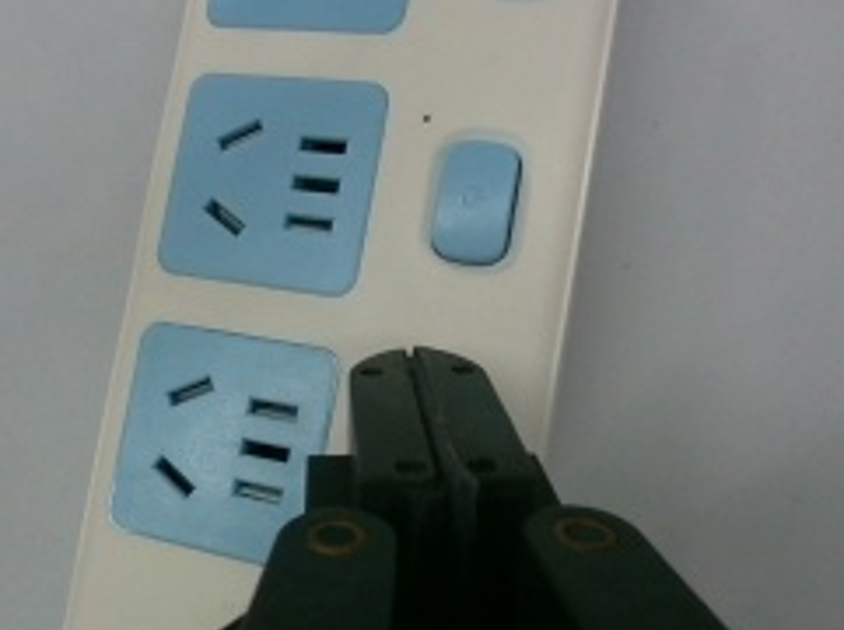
I'm wondering how far the blue switch at (481, 162) is from the power strip at (379, 131). Give it in inches. -> 0.7 inches.
How wide is the blue switch at (481, 162) from the gripper's point of view in inches? -> 0.4 inches.
Camera distance of the blue switch at (481, 162) in inches? -> 4.4 inches.
What's your best estimate of how long the blue switch at (481, 162) is in inches? -> 0.7 inches.
What's the z-distance of the power strip at (379, 131) from the camera in inches? -> 4.6 inches.
